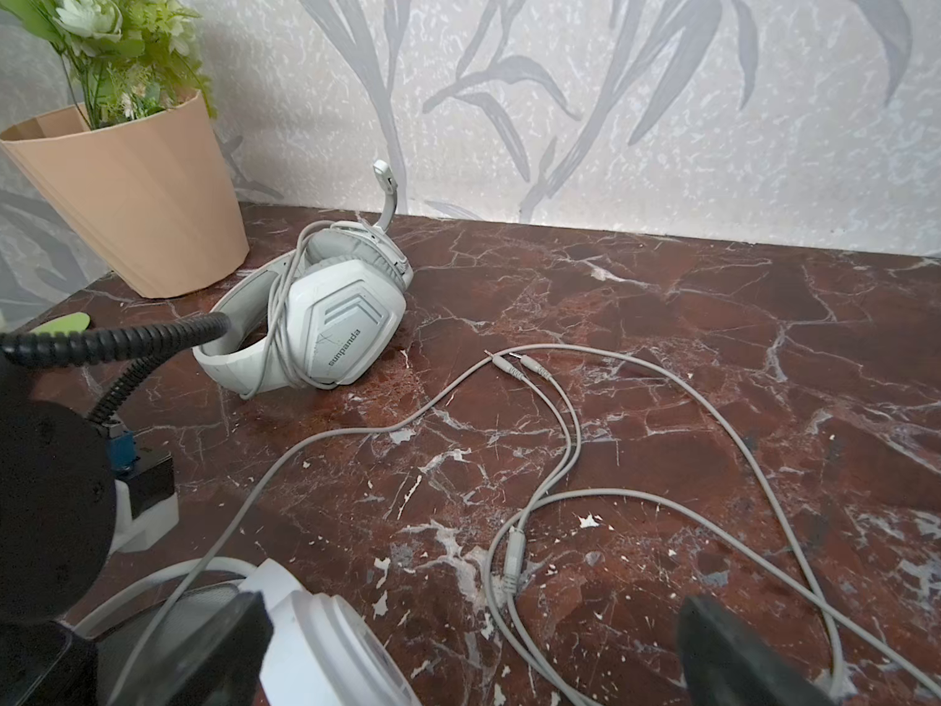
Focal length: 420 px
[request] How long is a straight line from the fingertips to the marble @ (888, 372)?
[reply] 43.4 cm
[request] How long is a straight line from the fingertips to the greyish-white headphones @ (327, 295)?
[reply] 28.7 cm
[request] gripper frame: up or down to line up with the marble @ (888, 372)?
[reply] down
